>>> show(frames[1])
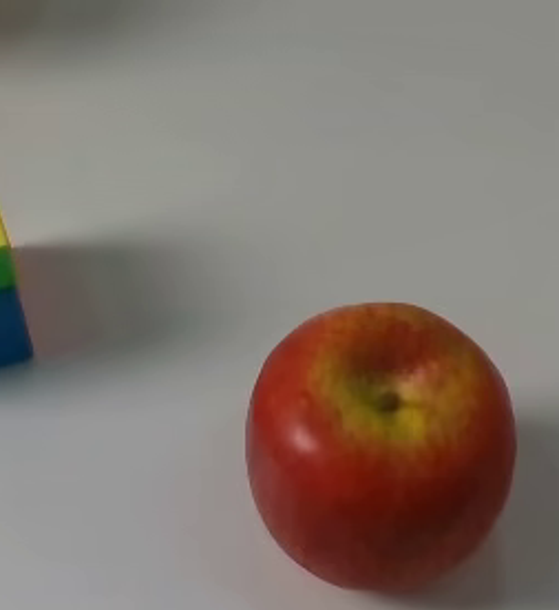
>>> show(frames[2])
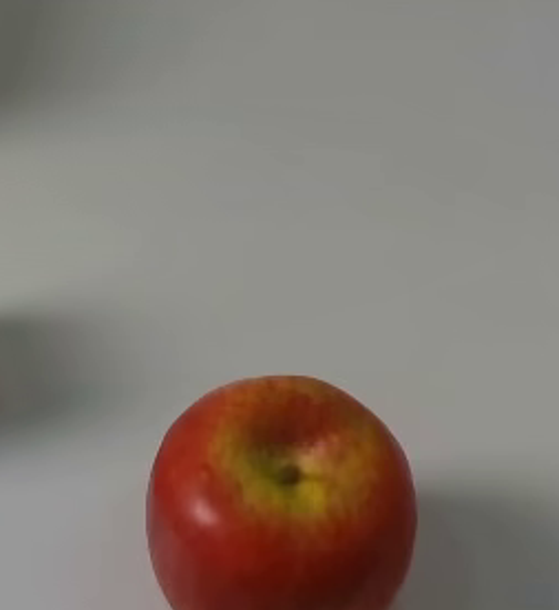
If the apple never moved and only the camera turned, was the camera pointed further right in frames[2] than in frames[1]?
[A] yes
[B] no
A
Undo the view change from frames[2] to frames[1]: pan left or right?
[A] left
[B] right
B
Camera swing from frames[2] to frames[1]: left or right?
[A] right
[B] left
B
